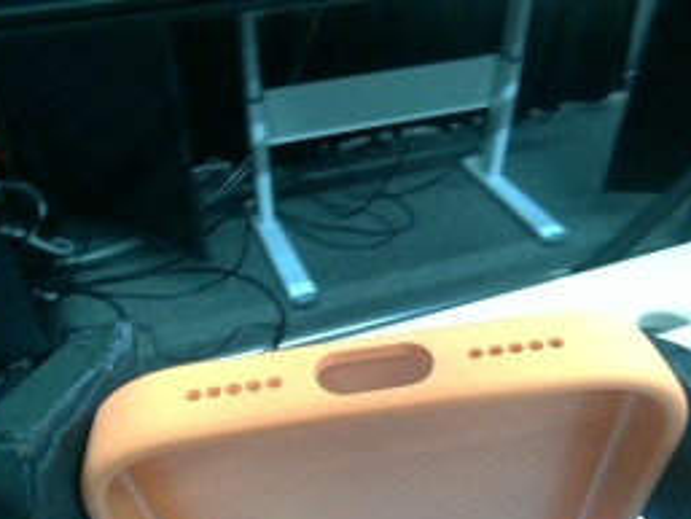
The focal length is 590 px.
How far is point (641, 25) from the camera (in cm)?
206.6
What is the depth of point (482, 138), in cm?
204.9
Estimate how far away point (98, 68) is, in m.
1.177
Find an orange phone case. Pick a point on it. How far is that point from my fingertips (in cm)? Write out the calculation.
Where the fingertips would meet: pixel (366, 361), depth ~ 11.4 cm
Orange phone case: pixel (380, 471), depth ~ 7.9 cm
Ahead = object depth - fingertip depth = 7.9 - 11.4 = -3.5 cm
Right of the fingertips ~ -0.1 cm
Down from the fingertips ~ 1.3 cm
Distance = sqrt(ahead**2 + right**2 + down**2) = sqrt((-3.5)**2 + (-0.1)**2 + 1.3**2) = 3.7 cm
